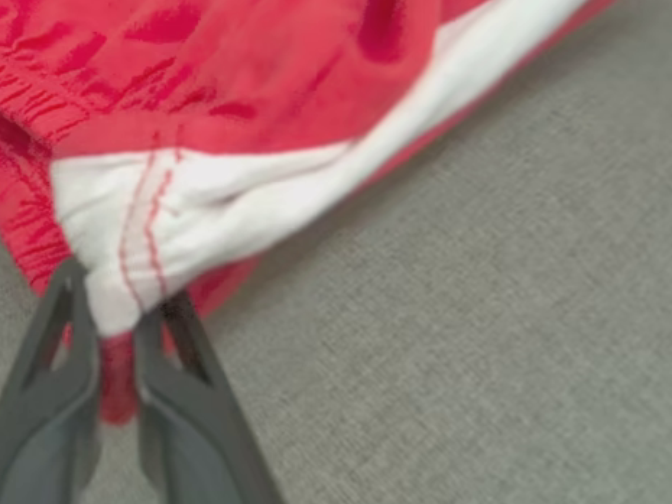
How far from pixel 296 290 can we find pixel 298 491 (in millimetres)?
54

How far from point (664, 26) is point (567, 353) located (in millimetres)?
162

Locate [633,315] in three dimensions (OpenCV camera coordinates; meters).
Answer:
(0.084, 0.018, 0.240)

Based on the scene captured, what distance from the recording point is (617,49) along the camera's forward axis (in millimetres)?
302

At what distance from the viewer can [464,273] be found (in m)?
0.227

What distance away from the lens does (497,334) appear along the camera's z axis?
0.221 metres

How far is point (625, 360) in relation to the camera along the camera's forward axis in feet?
0.756

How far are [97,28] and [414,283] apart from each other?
124mm

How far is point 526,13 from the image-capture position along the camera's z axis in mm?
163

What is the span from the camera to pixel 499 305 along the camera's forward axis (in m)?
0.225

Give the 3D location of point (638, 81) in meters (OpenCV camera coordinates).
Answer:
(0.106, -0.063, 0.294)

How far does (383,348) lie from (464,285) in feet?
0.113

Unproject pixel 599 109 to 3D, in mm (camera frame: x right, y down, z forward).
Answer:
(89, -51, 280)

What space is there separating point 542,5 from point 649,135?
0.130 metres

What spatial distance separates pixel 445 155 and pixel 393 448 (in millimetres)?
100

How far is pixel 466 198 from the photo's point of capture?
0.792 feet

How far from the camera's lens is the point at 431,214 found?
0.234m

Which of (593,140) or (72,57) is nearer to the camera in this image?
(72,57)

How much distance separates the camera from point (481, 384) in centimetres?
21.1
